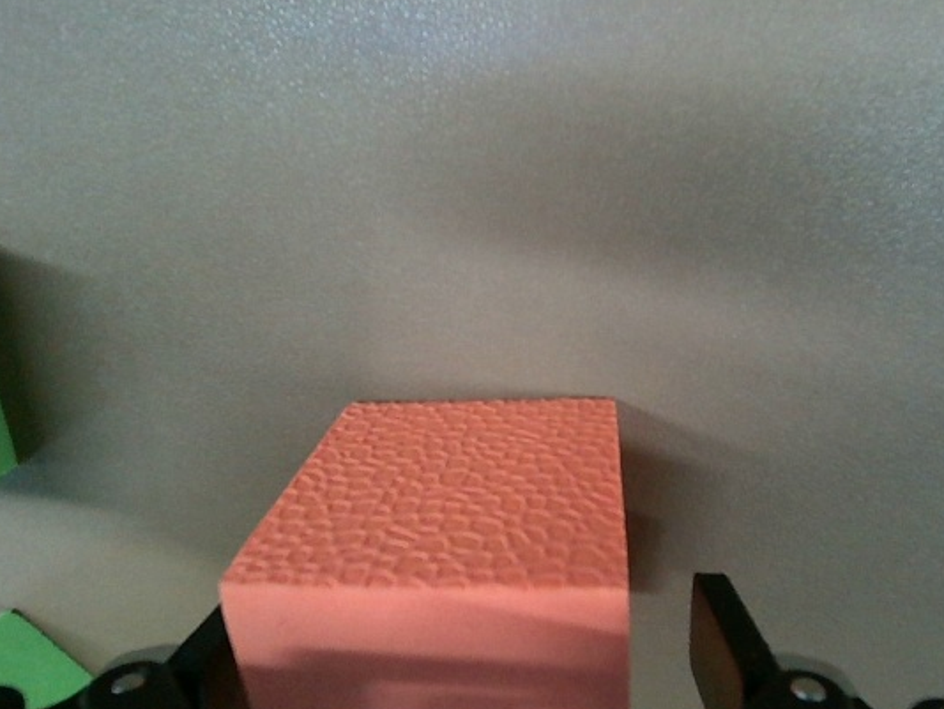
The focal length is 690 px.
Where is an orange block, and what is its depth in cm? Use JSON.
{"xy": [425, 600], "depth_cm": 9.8}
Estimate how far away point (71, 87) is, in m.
0.14
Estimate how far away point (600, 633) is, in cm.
9.8
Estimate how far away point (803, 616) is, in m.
0.16
